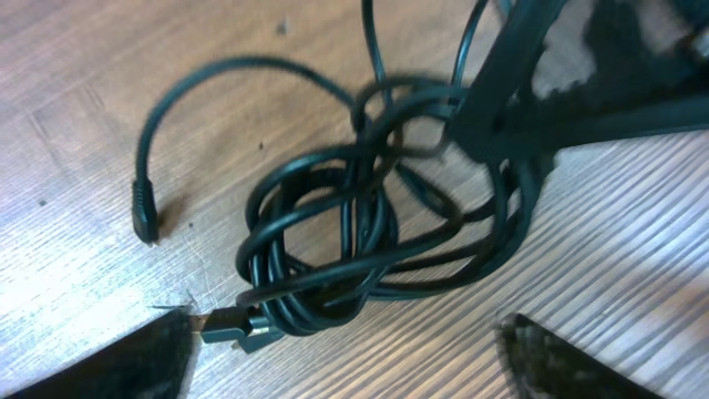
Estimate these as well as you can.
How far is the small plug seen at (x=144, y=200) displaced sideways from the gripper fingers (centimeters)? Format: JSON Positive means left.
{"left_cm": 12}
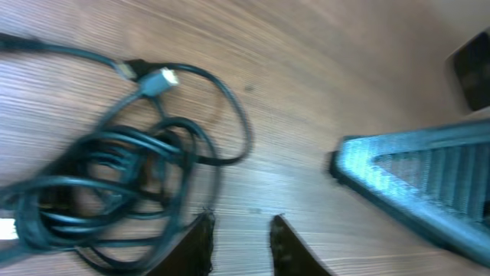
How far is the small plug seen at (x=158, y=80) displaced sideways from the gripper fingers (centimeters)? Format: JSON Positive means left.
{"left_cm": 7}
